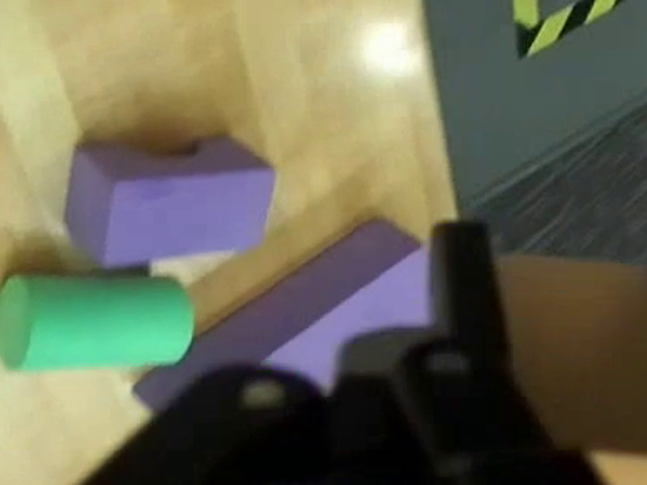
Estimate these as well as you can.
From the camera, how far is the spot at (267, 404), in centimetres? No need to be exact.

approximately 12 centimetres

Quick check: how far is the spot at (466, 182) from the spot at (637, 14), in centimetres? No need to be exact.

approximately 43 centimetres

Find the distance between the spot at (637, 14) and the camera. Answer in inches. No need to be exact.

approximately 81 inches

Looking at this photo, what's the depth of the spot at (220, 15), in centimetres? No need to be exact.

approximately 51 centimetres

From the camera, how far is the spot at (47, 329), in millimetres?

approximately 488 millimetres

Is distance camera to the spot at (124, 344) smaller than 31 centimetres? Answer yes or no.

no

